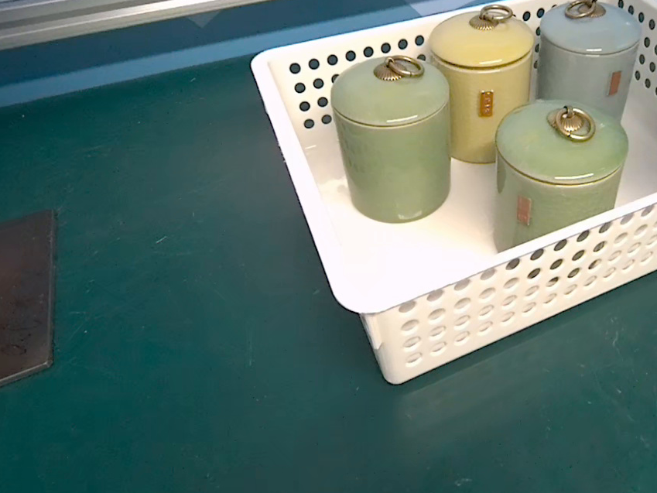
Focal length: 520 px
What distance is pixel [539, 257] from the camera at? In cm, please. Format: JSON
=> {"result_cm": 25.1}
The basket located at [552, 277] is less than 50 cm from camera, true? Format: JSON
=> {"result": true}
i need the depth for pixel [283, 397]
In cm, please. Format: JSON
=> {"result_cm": 30.7}
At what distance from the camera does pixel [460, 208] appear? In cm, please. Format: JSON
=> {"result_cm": 36.9}
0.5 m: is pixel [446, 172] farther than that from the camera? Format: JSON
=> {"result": false}
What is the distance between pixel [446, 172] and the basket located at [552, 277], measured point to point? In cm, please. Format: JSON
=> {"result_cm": 12.2}
